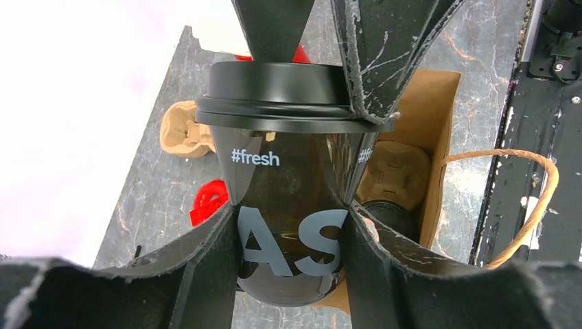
(1) If I'm looking through this camera, how far away is the black lid @ 287,97 in inches?
Solution: 3.6 in.
